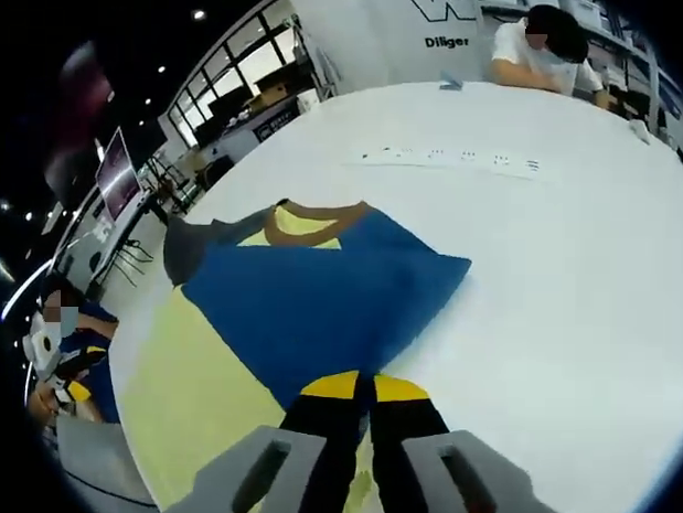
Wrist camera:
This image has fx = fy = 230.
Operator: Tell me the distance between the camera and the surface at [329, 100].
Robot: 31.4in
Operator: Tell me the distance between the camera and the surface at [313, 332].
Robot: 6.3in
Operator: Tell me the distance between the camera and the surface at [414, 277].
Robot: 6.0in
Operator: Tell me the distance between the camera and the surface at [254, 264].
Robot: 9.5in
